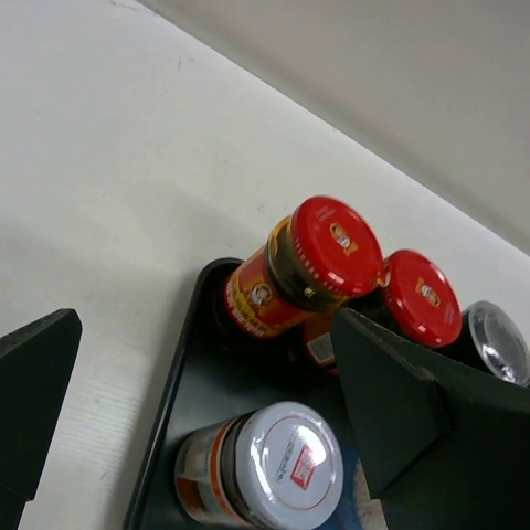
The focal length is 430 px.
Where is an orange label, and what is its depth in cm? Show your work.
Position in the image: (261, 311)
Opposite edges: (238, 268), (281, 331)
Size in pixels = sqrt((281 - 238)**2 + (331 - 268)**2) = 76 px
True size ~ 5.2 cm
Distance = focal length * true size / size in pixels = 430 * 5.2 / 76 = 29.4 cm
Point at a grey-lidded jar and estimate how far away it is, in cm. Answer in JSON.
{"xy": [491, 345], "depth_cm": 28.8}
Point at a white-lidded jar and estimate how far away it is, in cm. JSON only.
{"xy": [263, 468], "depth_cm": 21.0}
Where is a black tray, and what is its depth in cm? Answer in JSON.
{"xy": [216, 385], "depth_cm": 32.5}
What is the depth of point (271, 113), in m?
0.526
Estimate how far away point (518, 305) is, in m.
0.617
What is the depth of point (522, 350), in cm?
30.5
